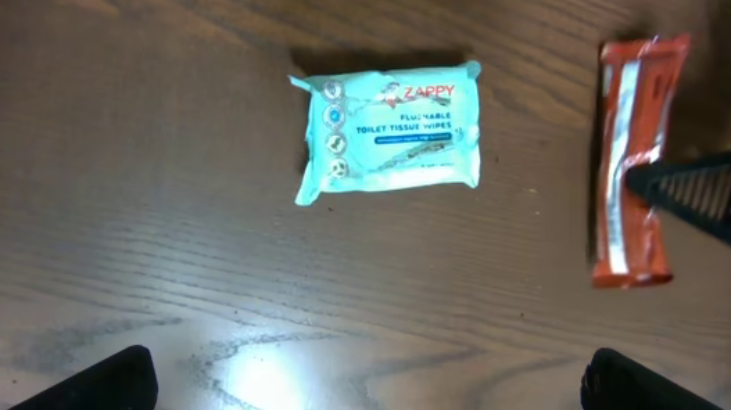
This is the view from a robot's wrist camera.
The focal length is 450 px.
> The blue wipes pack at (393, 135) — how far ahead of the fingertips along the approach axis? Answer in cm. Tell me briefly.
Close to 19.7 centimeters.
> Must the jaws be moved left so they line up with the blue wipes pack at (393, 135)? (yes/no)
no
